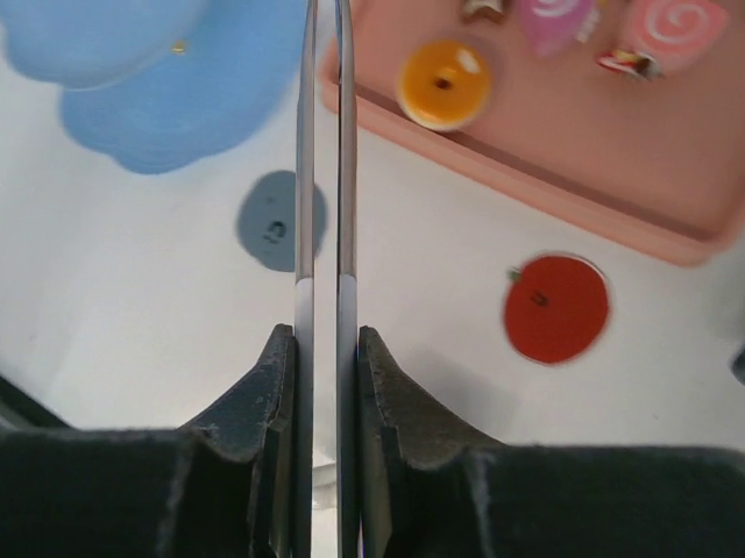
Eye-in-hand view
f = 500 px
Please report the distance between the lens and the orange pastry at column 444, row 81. That's 0.381 m.
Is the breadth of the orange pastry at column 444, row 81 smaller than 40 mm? no
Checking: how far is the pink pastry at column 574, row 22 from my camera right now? Roughly 0.362 m from the viewpoint.
